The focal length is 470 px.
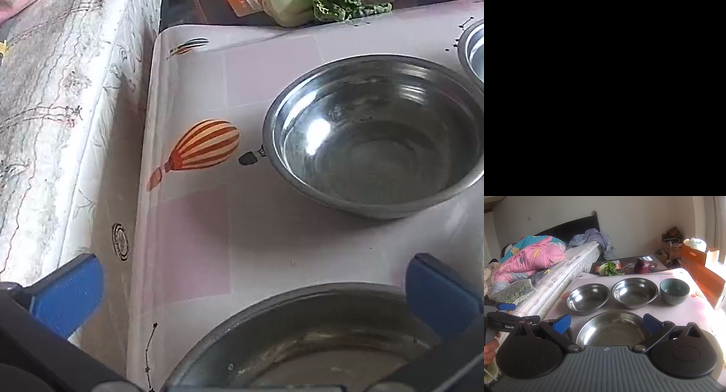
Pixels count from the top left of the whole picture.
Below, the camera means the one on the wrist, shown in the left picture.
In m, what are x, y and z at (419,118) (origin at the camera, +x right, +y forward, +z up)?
(0.140, 0.346, 0.059)

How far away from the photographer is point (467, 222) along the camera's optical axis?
297 mm

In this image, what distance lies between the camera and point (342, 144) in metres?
0.36

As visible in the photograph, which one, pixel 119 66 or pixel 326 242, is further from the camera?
pixel 119 66

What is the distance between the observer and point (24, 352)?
0.07 meters

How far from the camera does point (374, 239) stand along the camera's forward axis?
308 mm

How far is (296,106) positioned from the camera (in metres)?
0.36

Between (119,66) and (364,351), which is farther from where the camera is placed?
(119,66)

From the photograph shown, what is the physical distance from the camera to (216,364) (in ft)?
0.80

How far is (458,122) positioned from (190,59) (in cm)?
31.3

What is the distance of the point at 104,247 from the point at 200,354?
0.878ft

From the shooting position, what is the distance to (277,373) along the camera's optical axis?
0.25 meters

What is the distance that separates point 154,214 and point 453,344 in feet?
1.07

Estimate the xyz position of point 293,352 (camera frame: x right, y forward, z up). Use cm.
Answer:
(2.8, 25.5, -9.0)

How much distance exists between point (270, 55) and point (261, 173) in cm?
17.2

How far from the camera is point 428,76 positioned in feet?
1.12

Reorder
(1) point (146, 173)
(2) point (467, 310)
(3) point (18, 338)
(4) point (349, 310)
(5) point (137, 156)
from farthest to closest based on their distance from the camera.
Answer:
(5) point (137, 156), (1) point (146, 173), (4) point (349, 310), (2) point (467, 310), (3) point (18, 338)
